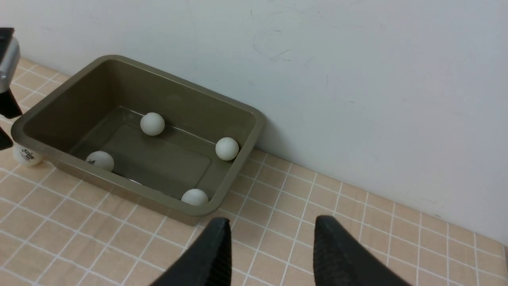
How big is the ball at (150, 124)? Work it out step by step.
True size ≈ 4.0 cm
Edge pixels: (140, 124), (164, 124)
Size in the image = 164 − 140 = 24 px
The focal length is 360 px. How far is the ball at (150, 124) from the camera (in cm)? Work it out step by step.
Depth = focal length × true size ÷ size in the image = 360 × 4.0 ÷ 24 = 60.0 cm
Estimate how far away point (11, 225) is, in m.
0.488
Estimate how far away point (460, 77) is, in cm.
46.0
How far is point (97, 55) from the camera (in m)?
0.648
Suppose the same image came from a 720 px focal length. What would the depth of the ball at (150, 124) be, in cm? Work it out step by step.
Depth = focal length × true size ÷ size in the image = 720 × 4.0 ÷ 24 = 120.0 cm
